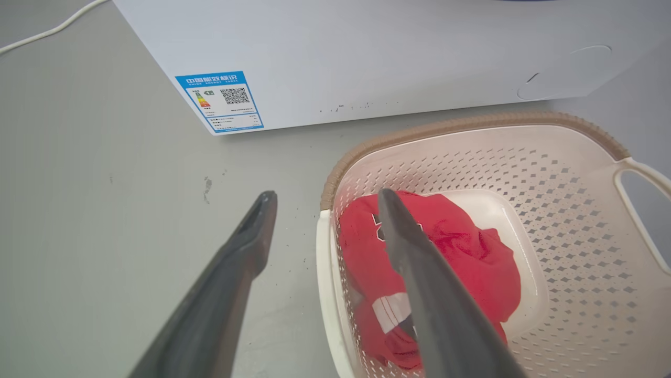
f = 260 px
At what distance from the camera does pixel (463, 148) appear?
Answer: ~27.1 centimetres
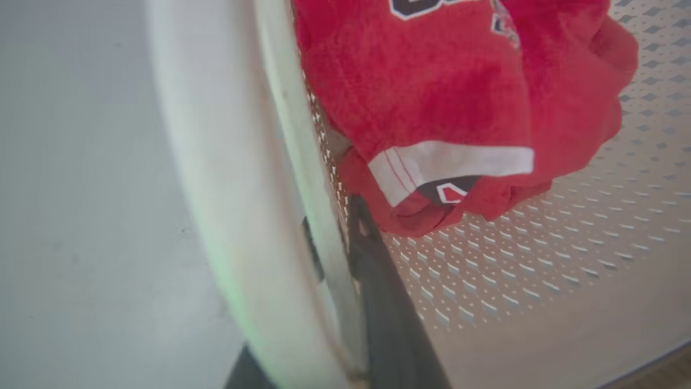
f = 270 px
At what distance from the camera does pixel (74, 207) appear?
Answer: ~21.8 centimetres
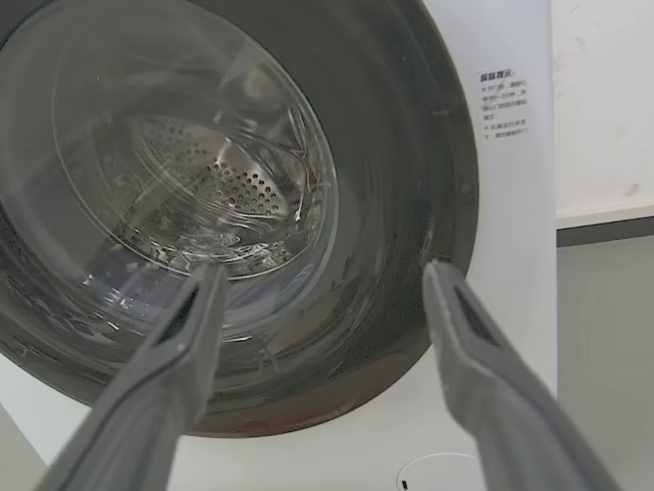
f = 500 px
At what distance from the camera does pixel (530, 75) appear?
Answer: ~34.5 centimetres
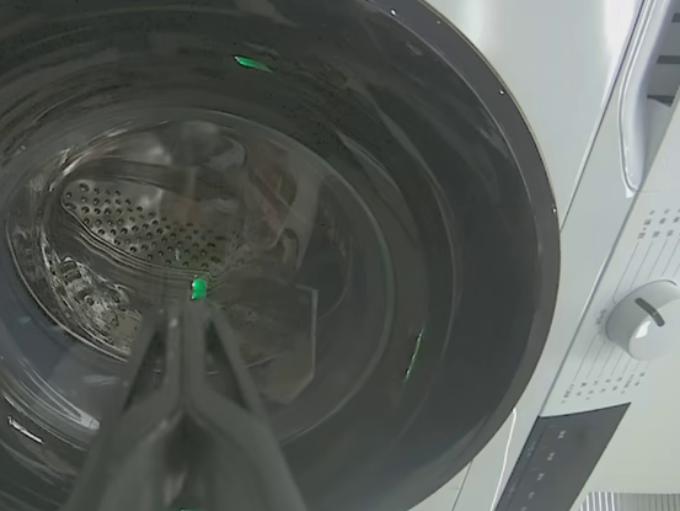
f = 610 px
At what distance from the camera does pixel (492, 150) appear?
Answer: ~37.0 centimetres
